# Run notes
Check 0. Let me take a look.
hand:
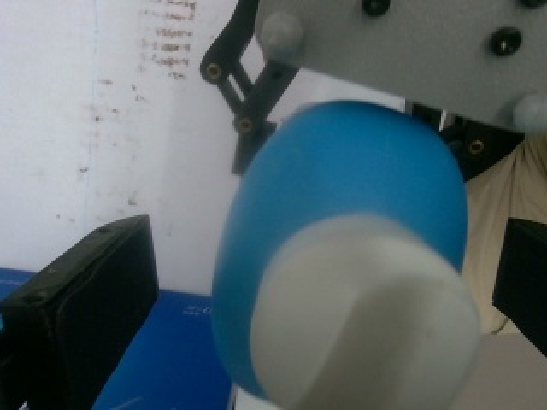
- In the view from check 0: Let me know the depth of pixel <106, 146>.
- 32.4 centimetres.
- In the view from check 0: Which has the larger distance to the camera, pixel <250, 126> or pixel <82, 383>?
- Pixel <250, 126>.
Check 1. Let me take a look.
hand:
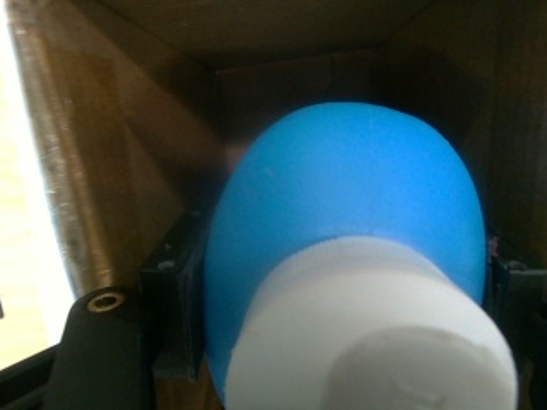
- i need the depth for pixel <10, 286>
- 28.4 centimetres.
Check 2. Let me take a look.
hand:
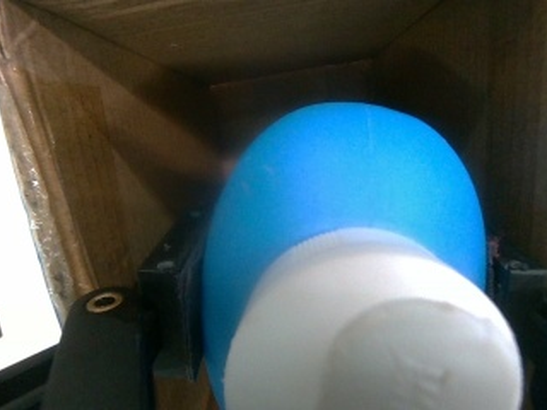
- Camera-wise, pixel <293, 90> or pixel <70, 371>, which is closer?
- Pixel <70, 371>.
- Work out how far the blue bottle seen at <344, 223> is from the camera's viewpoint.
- 6.9 centimetres.
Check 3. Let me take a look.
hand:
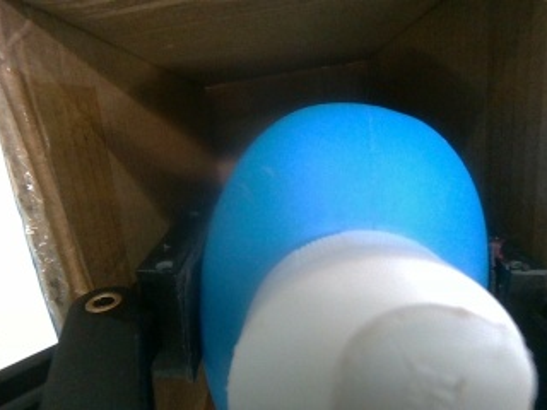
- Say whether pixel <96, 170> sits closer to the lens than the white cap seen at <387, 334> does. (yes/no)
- No.
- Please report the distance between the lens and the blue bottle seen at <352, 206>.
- 7.0 centimetres.
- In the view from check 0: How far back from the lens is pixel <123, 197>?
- 33.4 centimetres.
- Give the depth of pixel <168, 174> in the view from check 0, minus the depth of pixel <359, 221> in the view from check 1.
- 26.0 centimetres.
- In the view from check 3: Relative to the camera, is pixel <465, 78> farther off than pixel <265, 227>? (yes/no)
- Yes.
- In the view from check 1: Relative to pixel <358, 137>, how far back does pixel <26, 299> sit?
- 21.2 centimetres.
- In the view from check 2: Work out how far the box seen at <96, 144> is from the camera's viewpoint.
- 8.8 centimetres.
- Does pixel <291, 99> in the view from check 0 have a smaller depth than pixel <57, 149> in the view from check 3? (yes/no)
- No.
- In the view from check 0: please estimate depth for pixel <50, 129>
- 32.2 centimetres.
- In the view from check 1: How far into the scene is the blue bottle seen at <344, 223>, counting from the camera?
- 6.9 centimetres.
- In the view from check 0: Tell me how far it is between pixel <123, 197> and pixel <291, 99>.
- 17.1 centimetres.
